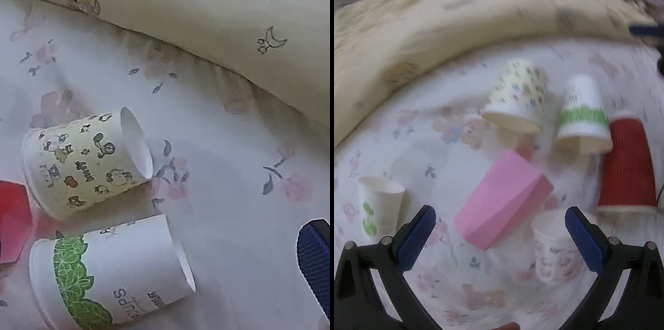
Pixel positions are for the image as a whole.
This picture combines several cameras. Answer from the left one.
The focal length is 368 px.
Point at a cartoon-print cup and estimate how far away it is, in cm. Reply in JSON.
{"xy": [86, 162], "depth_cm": 22.4}
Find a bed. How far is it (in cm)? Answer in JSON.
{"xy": [283, 261], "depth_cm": 20.6}
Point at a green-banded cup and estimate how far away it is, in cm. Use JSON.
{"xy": [113, 276], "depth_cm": 18.1}
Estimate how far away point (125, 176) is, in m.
0.23
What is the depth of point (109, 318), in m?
0.18
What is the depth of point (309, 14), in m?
0.22
